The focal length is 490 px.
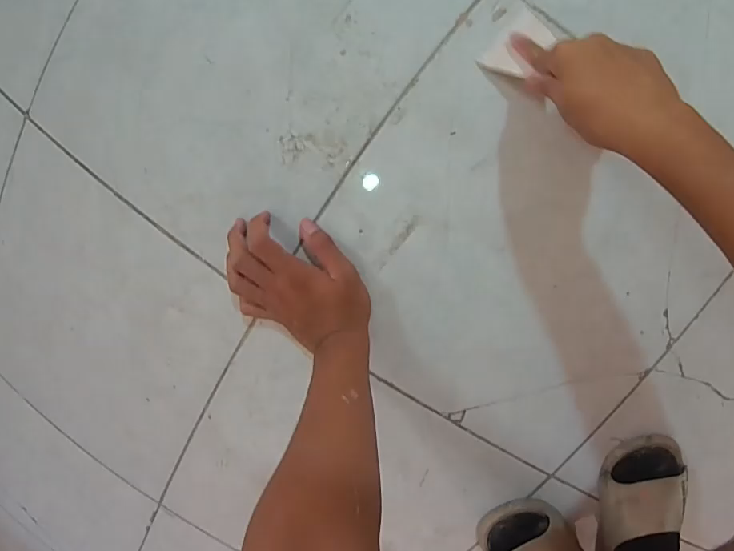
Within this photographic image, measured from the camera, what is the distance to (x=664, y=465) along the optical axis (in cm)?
49.3

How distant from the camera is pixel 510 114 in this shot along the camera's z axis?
0.43 m

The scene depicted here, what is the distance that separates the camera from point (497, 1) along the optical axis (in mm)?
402

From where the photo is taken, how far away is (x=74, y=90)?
486 mm

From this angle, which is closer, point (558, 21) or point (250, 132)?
point (558, 21)

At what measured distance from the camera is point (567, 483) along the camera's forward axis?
551 millimetres

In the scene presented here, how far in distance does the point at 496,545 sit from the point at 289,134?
55.0 centimetres

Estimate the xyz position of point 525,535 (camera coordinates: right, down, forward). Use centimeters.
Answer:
(19.0, 33.6, 54.6)

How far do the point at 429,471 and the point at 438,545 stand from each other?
0.13 m

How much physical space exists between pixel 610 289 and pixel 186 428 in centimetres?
53.9

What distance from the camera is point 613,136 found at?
11.48 inches

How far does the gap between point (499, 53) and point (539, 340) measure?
11.70 inches

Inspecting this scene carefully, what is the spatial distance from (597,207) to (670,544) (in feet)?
1.51

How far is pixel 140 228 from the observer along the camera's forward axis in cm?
52.5

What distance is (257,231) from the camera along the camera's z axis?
0.46 m

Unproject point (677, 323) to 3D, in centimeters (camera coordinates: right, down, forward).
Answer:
(34.5, 5.6, 47.2)

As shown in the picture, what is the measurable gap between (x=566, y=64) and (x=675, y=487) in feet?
1.68

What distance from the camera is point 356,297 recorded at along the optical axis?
479 mm

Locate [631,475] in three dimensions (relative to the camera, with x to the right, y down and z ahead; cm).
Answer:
(31.2, 25.0, 50.1)
